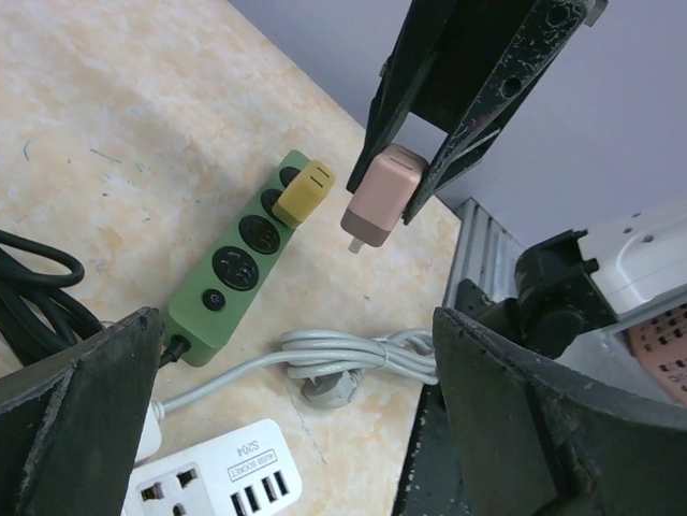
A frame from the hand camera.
**Question:** Robot, how far forward along the approach axis is the green socket strip @ (209,301) from your fingertips? Answer in inches. Answer in a sentence.
**Answer:** Moving straight along its axis, the tool tip reaches the level of the green socket strip @ (209,301) after 4 inches.

**Question:** To center the gripper on the green socket strip @ (209,301), go left or right? Answer in a sentence.
**Answer:** Relative to my fingers, the green socket strip @ (209,301) is on my left.

**Question:** Which of the pink plug @ (396,169) and the white power strip @ (232,477) has the smaller distance to the fingertips? Answer in a sentence.
**Answer:** In the comparison of the pink plug @ (396,169) and the white power strip @ (232,477), the gripper's nearest is the pink plug.

